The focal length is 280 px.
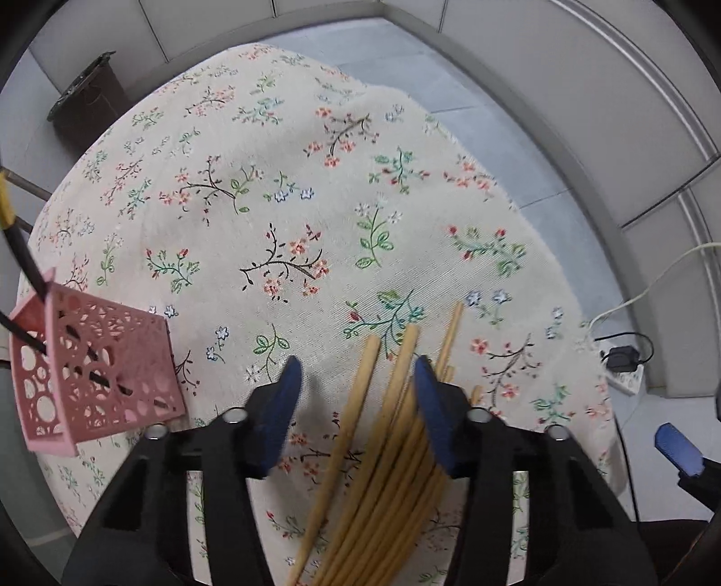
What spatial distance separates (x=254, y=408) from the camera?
84 millimetres

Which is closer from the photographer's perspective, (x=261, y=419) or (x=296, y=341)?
(x=261, y=419)

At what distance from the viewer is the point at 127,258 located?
6.32 inches

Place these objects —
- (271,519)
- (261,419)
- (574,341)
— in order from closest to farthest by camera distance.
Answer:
(261,419) < (271,519) < (574,341)

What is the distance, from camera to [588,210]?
0.48 metres

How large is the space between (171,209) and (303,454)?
7.60 inches

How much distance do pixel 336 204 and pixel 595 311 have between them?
0.58 m

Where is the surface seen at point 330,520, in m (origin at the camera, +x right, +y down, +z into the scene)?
(-0.018, 0.139, 0.128)

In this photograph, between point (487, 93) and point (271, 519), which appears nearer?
point (271, 519)

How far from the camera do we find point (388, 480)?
133 mm

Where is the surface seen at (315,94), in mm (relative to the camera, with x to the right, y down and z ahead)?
(-39, -172, 193)

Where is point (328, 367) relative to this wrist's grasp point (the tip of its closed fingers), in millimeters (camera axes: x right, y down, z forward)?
(-18, 6, 20)

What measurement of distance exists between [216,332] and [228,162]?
0.12 meters

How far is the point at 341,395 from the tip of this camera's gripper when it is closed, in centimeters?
2.9

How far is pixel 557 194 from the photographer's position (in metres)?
0.49

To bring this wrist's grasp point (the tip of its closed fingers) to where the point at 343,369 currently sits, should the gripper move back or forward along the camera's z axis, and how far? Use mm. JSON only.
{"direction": "forward", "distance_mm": 20}

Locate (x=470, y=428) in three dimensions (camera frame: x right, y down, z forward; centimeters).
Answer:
(3.3, 4.1, 7.3)

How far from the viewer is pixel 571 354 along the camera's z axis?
0.492 feet

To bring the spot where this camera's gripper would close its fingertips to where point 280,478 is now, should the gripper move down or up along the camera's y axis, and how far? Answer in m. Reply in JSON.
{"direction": "down", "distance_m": 0.075}

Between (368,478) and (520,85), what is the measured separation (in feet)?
2.55

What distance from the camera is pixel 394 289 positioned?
16.0 centimetres

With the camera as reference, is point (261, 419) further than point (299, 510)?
No

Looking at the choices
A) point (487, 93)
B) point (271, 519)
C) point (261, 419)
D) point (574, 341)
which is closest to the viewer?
point (261, 419)

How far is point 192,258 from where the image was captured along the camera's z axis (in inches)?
6.50

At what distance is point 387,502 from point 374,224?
0.17 metres

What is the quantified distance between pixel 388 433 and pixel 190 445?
107mm

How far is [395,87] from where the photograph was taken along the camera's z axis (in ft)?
1.83
